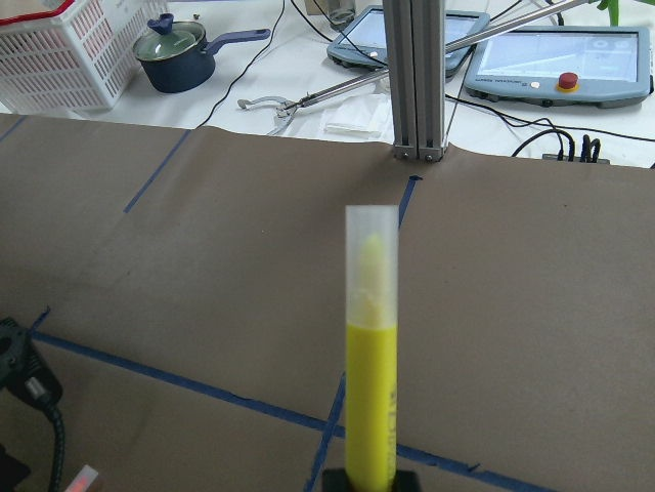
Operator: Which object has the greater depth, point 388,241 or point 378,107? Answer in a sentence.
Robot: Point 378,107 is the farther one.
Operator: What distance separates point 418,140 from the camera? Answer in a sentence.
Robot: That's 0.621 metres.
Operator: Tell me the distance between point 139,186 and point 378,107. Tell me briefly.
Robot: About 0.455 metres apart.
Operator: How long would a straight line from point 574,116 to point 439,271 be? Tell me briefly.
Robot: Around 0.462 metres, point to point.
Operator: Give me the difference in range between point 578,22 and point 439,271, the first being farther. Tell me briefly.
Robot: Something like 0.404 metres.
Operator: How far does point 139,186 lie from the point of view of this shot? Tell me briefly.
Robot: Approximately 0.729 metres.
